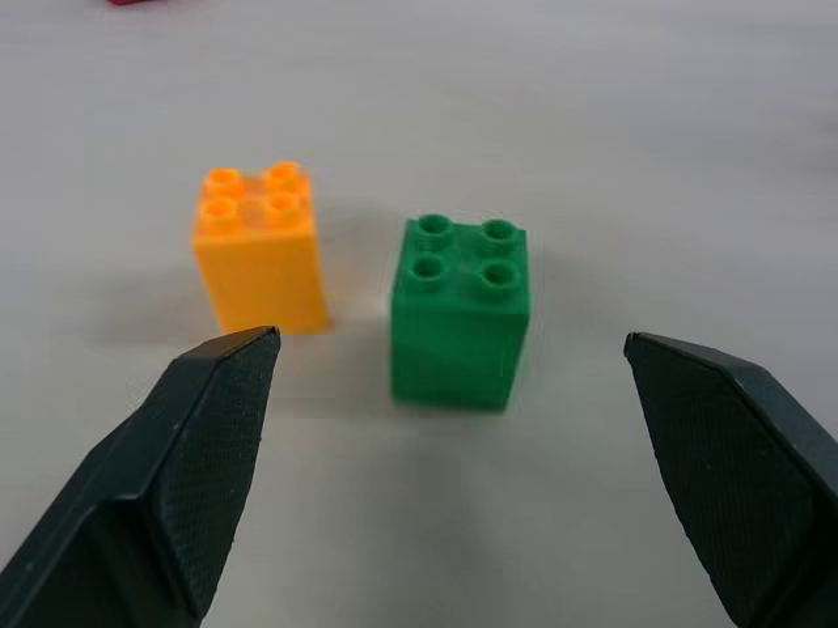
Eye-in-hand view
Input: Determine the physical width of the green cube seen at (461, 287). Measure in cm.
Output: My estimate is 3.1 centimetres.
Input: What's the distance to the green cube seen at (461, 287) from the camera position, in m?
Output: Roughly 0.122 metres from the viewpoint.
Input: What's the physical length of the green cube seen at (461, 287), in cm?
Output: It measures roughly 4.8 centimetres.
